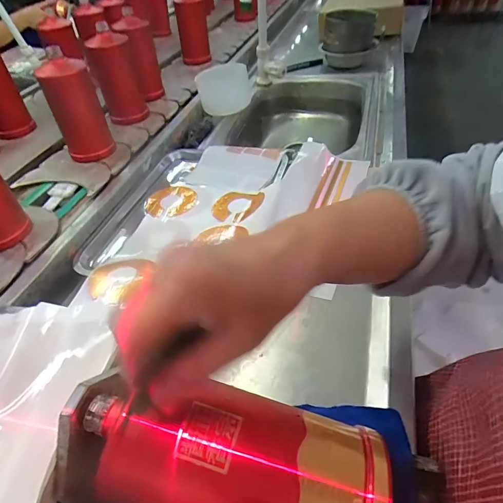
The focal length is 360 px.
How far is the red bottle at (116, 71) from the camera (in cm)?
78.2
